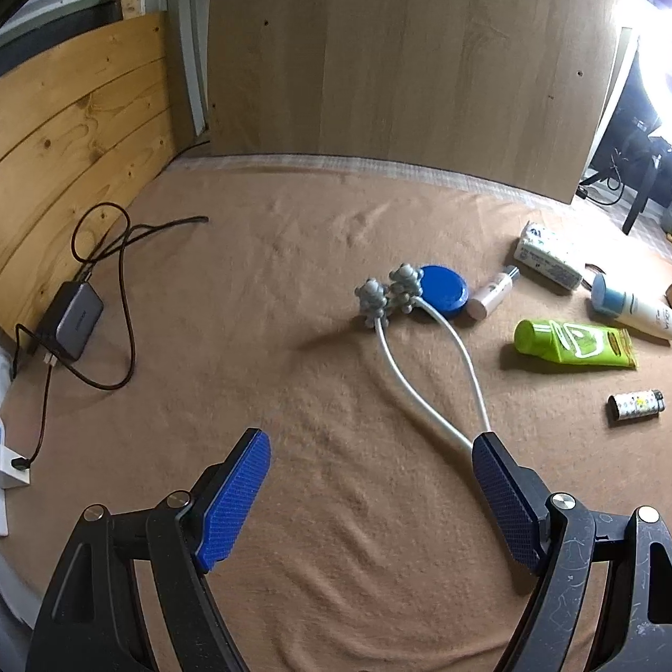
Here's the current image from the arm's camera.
Between the patterned tissue pack at (546, 257) and the patterned lighter at (636, 405), the one that comes first in depth is the patterned lighter.
The actual distance between the small pink bottle at (491, 299) and the green tube at (573, 344) is close to 8.5 centimeters.
The Euclidean distance from the brown blanket at (274, 312) to the patterned lighter at (636, 405) measures 33.5 centimeters.
